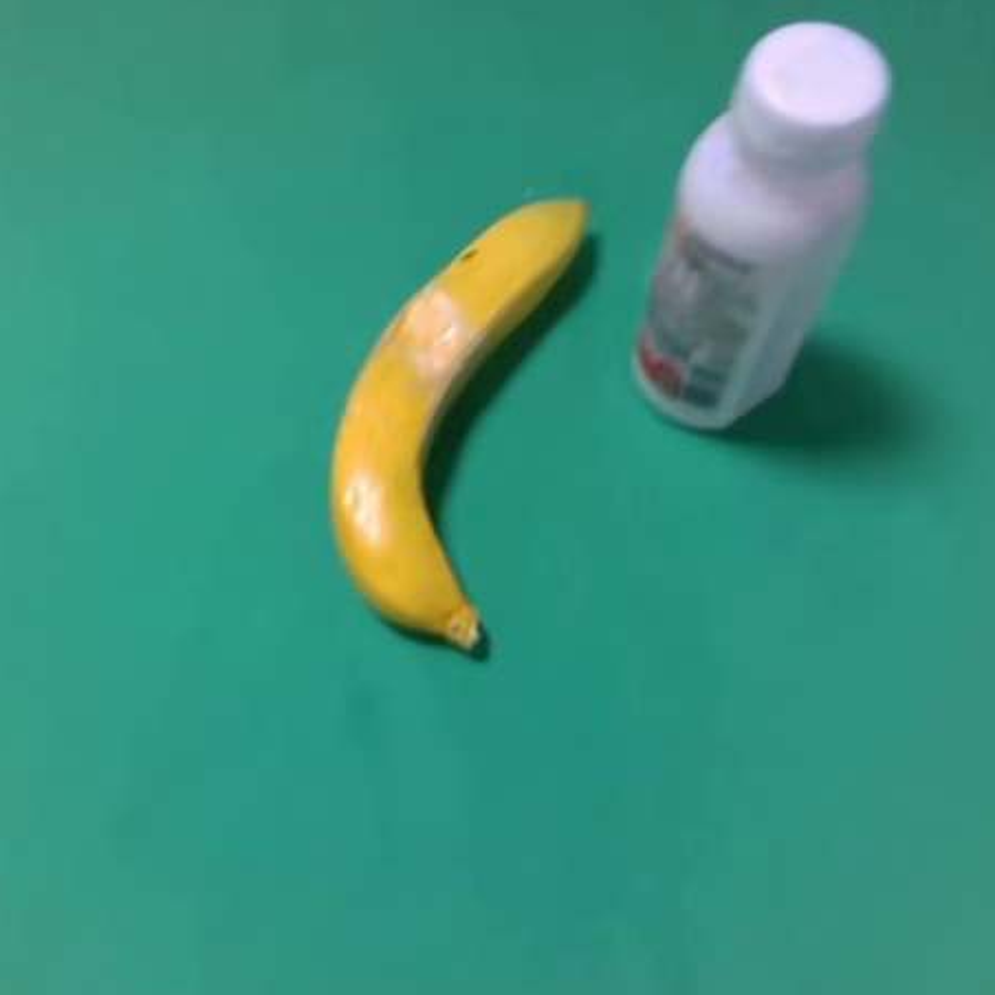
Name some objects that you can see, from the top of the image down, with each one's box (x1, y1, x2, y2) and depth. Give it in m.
1. white plastic bottle: [634, 22, 889, 429]; 0.387 m
2. yellow banana: [332, 200, 588, 649]; 0.431 m

